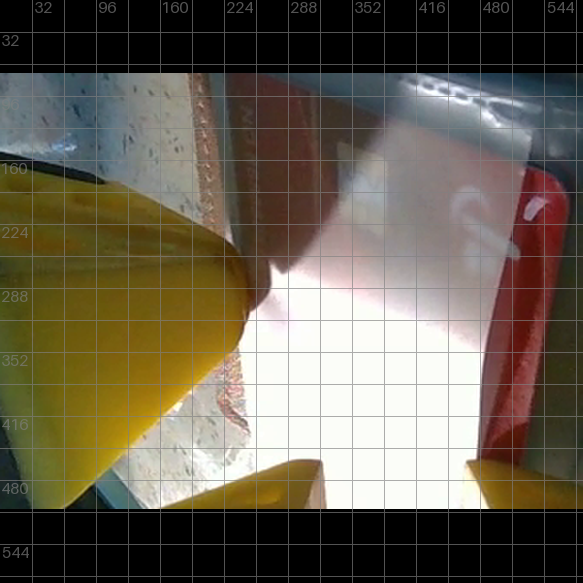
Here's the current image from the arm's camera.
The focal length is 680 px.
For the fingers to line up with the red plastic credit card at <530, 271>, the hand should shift 0.6 inches right.
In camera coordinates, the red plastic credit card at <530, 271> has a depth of 2.9 inches.
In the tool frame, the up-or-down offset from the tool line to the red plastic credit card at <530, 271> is 1.4 inches up.
